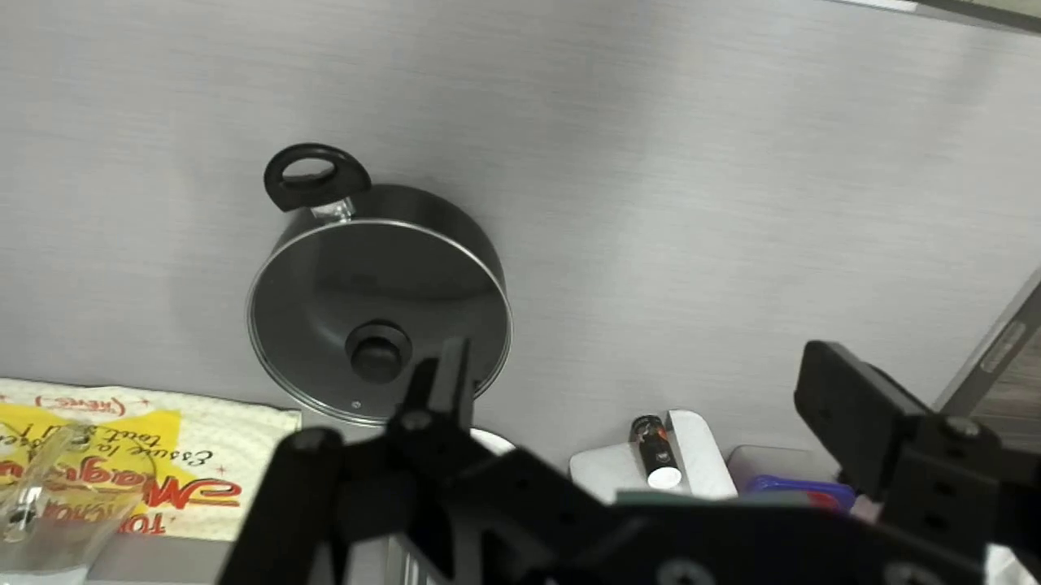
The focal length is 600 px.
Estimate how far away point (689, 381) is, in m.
0.774
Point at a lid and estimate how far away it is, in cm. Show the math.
Position in the image: (330, 299)
Edge pixels: (257, 352), (497, 281)
Size in pixels = sqrt((497 - 257)^2 + (352 - 281)^2) = 250 px
True size ≈ 24.4 cm
Distance = focal length * true size / size in pixels = 600 * 24.4 / 250 = 58.6 cm
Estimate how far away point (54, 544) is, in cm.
74.7
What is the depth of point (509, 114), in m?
0.566
